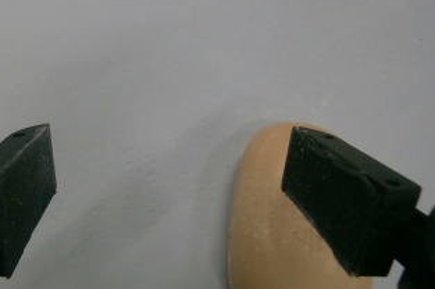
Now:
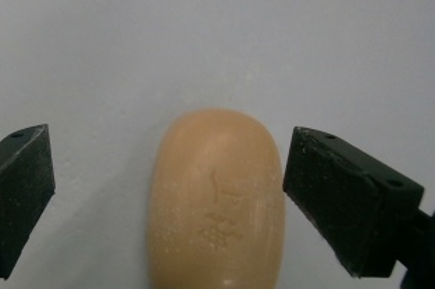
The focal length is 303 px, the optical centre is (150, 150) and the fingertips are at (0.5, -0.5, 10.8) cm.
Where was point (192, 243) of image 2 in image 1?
[286, 244]
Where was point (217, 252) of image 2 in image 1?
[312, 256]
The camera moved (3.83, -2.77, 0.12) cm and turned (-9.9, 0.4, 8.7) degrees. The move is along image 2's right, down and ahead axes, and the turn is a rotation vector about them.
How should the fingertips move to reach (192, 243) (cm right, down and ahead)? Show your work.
Match in image 1: (286, 244)
Lens distortion: small
Corrected for the turn = (286, 244) rotated by (9.9, -0.4, -8.7) degrees = (288, 169)
Parallax in x = 288 - 192 = 96 px
Pixels from centre = 288 - 150 = 138 px
Depth = (focal length * move right - pixels from centre * move ahead) / parallax = (303 * 3.83 - 138 * 0.12) / 96 = (1160.49 - 16.56) / 96 = 1143.93 / 96 = 11.9 cm
Right of the camera = (x - centre x) * depth / focal length = (192 - 150) * 11.9 / 303 = 1.6 cm
Down from the camera = (y - centre y) * depth / focal length = (243 - 150) * 11.9 / 303 = 3.7 cm
From the fingertips = (right, down, depth) - fingertips = (1.6, 3.7, 11.9) - (0.5, -0.5, 10.8) = (1.1, 4.2, 1.1) cm
Would closing now pinch that exact spot? no
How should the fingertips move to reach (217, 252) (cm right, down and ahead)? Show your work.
Match in image 1: (312, 256)
Lens distortion: small
Corrected for the turn = (312, 256) rotated by (9.9, -0.4, -8.7) degrees = (313, 176)
Parallax in x = 313 - 217 = 96 px
Pixels from centre = 313 - 150 = 163 px
Depth = (focal length * move right - pixels from centre * move ahead) / parallax = (303 * 3.83 - 163 * 0.12) / 96 = (1160.49 - 19.56) / 96 = 1140.93 / 96 = 11.9 cm
Right of the camera = (x - centre x) * depth / focal length = (217 - 150) * 11.9 / 303 = 2.6 cm
Down from the camera = (y - centre y) * depth / focal length = (252 - 150) * 11.9 / 303 = 4.0 cm
From the fingertips = (right, down, depth) - fingertips = (2.6, 4.0, 11.9) - (0.5, -0.5, 10.8) = (2.1, 4.5, 1.1) cm
Would closing now pinch that exact spot? no
